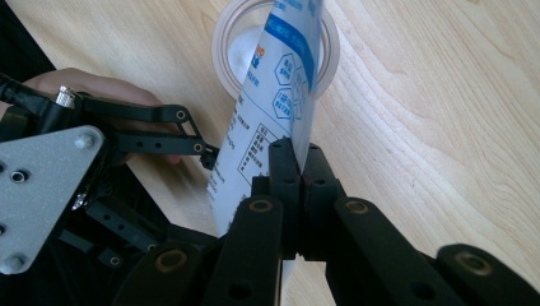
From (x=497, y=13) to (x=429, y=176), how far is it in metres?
0.17

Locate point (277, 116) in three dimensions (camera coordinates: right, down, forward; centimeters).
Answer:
(0.3, -1.7, 12.8)

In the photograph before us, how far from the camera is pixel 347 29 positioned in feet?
0.85

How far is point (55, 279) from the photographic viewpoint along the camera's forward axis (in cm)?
28.2

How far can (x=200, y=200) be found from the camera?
0.875 ft

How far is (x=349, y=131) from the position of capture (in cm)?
26.7

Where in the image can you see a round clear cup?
(222, 38)

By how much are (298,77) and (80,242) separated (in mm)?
136

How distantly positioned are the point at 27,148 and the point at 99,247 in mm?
64

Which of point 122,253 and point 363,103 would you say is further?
point 363,103

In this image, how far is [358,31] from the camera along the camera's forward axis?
26.0cm

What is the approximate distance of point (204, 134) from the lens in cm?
26.2

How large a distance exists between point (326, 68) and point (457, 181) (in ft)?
0.67

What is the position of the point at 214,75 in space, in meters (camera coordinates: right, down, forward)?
(-0.051, -0.072, 0.258)

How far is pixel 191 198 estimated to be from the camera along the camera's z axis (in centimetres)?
26.6

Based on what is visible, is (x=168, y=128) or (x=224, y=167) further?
(x=168, y=128)

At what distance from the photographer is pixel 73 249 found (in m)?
0.29

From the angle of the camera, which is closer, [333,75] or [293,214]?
[293,214]
